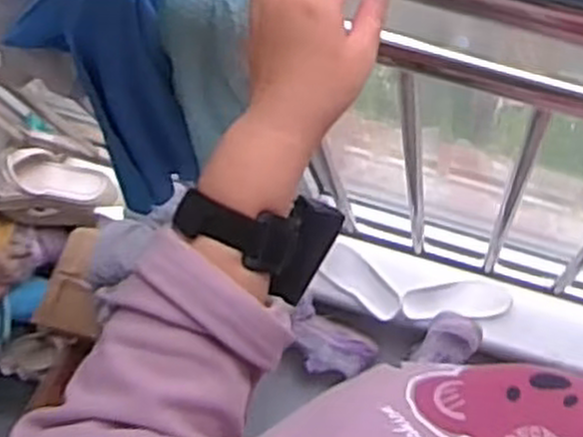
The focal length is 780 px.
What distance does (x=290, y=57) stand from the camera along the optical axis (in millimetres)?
468

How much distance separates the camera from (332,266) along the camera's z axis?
1.509 metres

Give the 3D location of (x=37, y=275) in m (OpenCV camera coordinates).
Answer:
(-0.450, 0.101, 1.572)

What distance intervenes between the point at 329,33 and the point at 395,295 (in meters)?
1.056

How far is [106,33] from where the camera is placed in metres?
0.704

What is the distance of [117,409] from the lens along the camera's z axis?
45.4cm

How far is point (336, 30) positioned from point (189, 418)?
9.37 inches

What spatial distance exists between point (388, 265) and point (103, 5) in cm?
91.5

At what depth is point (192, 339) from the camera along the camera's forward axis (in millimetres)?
458

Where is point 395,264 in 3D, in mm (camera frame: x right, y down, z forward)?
(205, 89, 1489)

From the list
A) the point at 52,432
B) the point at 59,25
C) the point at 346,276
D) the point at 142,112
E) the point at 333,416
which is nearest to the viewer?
the point at 333,416

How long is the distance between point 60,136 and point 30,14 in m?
0.922

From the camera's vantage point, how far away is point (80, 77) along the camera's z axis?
2.449ft

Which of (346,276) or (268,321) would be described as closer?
(268,321)

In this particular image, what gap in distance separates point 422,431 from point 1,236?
4.687 feet

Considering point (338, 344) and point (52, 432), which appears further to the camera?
point (338, 344)

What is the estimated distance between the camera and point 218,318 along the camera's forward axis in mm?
456

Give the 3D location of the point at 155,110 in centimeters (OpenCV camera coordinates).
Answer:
(-12.5, -10.6, 78.5)

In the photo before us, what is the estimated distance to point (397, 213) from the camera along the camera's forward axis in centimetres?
136.9

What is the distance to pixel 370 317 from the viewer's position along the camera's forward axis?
1.513 metres

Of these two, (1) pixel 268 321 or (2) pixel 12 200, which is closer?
(1) pixel 268 321

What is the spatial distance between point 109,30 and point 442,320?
0.900 meters

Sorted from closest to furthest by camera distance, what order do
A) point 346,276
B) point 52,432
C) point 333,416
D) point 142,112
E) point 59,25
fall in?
point 333,416, point 52,432, point 59,25, point 142,112, point 346,276
